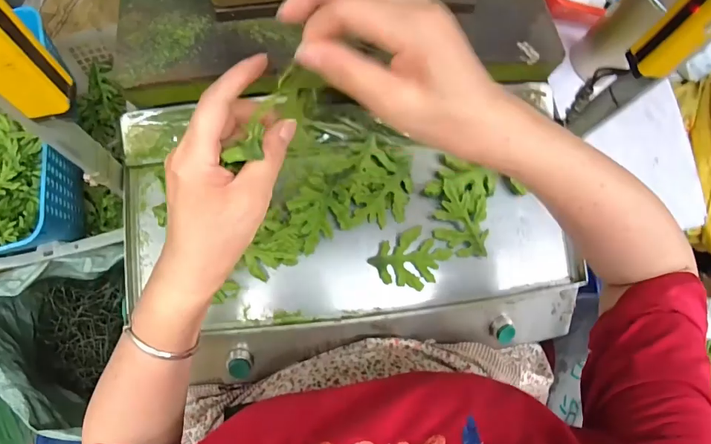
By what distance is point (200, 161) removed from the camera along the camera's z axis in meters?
0.23

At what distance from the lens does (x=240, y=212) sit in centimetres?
25.2

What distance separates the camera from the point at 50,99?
238 millimetres

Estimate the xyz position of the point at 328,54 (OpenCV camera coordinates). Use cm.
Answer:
(-1.1, -8.1, 21.3)

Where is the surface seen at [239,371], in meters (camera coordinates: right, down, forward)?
(-0.115, 0.155, 0.445)

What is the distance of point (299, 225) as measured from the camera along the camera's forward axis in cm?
46.2

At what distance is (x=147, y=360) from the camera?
27.7 cm

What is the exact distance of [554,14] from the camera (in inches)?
21.51

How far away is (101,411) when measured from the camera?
0.939ft

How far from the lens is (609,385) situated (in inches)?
9.84

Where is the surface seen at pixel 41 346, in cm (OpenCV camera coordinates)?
(-58.5, 24.8, 69.9)

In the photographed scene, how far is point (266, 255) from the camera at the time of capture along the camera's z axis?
0.45 meters
